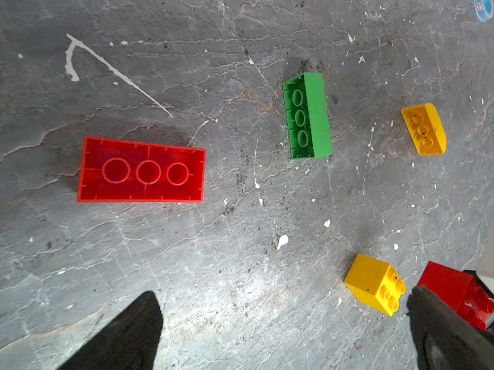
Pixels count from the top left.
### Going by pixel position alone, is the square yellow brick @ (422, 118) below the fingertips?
No.

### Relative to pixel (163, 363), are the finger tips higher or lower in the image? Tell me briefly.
In the image, the finger tips appear higher than pixel (163, 363).

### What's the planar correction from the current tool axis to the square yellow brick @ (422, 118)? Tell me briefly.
Move the gripper 0.161 m right and 0.028 m down.

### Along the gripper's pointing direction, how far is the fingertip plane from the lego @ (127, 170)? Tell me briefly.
Around 0.072 m to go.

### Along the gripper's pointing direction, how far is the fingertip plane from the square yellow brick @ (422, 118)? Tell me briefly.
Around 0.250 m to go.

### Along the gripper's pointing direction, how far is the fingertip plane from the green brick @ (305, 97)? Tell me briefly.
Around 0.157 m to go.

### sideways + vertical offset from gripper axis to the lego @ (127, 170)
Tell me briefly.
Go 0.088 m left and 0.009 m up.

